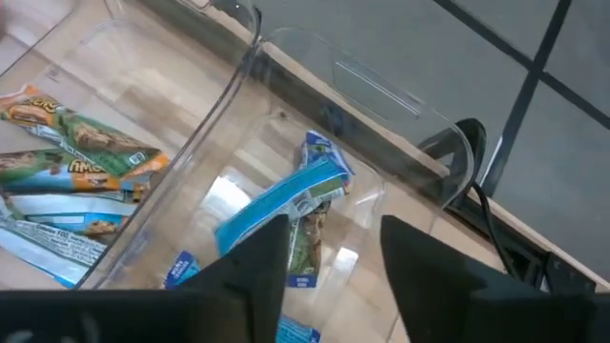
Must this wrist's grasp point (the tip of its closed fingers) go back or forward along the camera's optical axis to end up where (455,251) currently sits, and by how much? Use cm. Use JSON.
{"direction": "back", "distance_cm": 3.3}

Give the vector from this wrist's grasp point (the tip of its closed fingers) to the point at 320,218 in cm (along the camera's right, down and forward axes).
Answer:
(0.4, 2.3, 17.6)

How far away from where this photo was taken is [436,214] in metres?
0.328

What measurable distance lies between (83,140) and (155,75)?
0.286ft

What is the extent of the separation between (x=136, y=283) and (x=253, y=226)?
0.102 metres

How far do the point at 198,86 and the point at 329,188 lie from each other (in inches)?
6.22

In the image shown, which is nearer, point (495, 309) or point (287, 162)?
point (495, 309)

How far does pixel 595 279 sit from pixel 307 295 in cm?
32.2

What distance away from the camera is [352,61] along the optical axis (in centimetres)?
34.4

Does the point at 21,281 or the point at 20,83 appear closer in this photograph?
the point at 21,281

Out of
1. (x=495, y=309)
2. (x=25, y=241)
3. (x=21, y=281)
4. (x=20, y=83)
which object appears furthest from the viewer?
(x=20, y=83)

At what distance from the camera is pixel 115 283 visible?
24.2 centimetres

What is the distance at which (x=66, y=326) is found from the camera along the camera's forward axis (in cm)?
3.6

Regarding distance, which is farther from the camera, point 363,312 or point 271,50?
point 271,50

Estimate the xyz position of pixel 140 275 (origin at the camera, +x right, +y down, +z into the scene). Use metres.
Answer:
(-0.132, 0.083, 0.248)

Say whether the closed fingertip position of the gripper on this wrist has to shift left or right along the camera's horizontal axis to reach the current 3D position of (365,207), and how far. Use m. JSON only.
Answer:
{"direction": "right", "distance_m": 0.050}

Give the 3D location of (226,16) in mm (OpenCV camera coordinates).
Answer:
(-80, -159, 314)

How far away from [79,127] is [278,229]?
0.777 feet

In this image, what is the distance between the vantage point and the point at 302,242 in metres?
0.274

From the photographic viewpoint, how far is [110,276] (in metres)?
0.238

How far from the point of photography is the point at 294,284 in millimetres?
268

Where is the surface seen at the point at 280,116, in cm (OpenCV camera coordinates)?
(-2.4, -5.6, 31.1)

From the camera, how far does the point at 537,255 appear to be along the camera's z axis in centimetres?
32.9

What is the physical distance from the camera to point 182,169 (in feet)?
0.905

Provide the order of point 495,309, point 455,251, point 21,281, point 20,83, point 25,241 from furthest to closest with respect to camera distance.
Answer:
point 20,83 > point 21,281 > point 25,241 > point 455,251 > point 495,309

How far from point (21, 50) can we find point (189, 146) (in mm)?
162

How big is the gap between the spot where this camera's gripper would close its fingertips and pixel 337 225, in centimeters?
19.4
